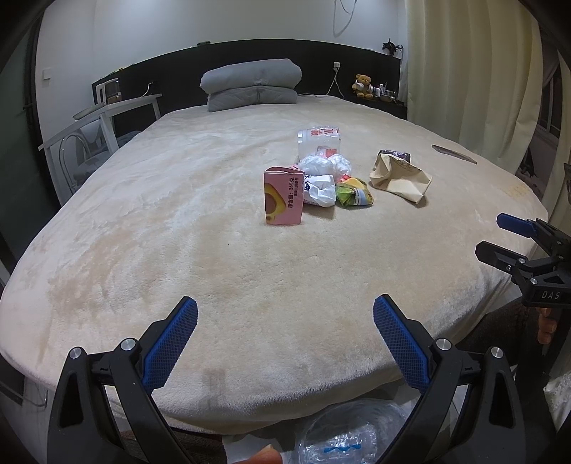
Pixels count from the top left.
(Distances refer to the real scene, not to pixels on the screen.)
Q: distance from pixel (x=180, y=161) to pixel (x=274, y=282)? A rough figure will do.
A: 15 inches
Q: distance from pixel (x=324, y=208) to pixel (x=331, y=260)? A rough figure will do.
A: 3 inches
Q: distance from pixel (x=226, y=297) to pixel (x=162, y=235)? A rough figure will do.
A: 4 inches
